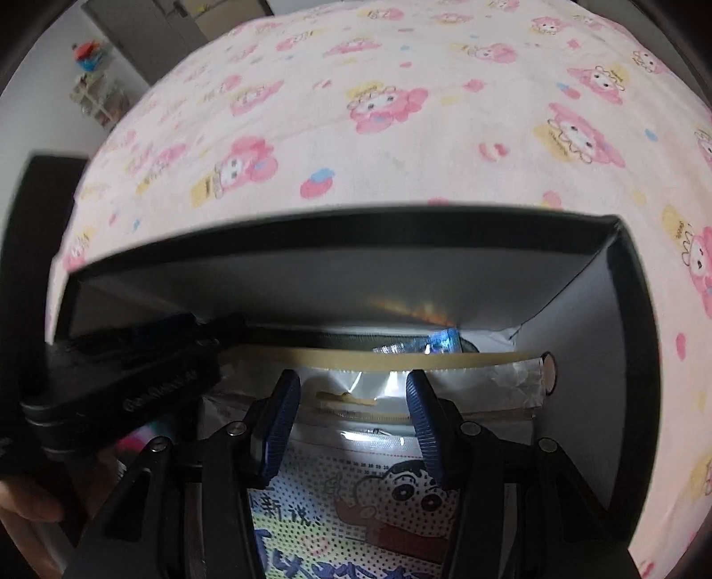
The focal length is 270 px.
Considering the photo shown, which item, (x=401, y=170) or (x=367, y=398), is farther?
(x=401, y=170)

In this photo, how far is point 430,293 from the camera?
0.104 metres

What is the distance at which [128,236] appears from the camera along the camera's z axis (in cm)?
26.7

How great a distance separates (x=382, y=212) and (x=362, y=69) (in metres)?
0.319

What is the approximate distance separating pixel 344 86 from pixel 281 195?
0.547 feet

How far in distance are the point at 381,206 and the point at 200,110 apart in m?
0.485

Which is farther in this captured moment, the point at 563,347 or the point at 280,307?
the point at 280,307

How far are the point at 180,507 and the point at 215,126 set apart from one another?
40.4cm

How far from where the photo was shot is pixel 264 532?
101 mm

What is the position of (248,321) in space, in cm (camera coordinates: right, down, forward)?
(-7.0, 1.1, 17.7)

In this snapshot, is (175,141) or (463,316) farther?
(175,141)

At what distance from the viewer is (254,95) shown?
0.933 ft

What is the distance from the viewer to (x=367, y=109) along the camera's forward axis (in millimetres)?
213

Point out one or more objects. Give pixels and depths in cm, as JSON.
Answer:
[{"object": "cartoon bead kit", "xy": [356, 512], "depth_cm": 9.4}]

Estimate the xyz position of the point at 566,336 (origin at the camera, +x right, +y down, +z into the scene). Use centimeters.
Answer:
(8.3, 1.2, 8.2)

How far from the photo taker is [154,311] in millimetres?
183

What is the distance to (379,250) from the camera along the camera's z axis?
0.079 metres

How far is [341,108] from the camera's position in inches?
8.81
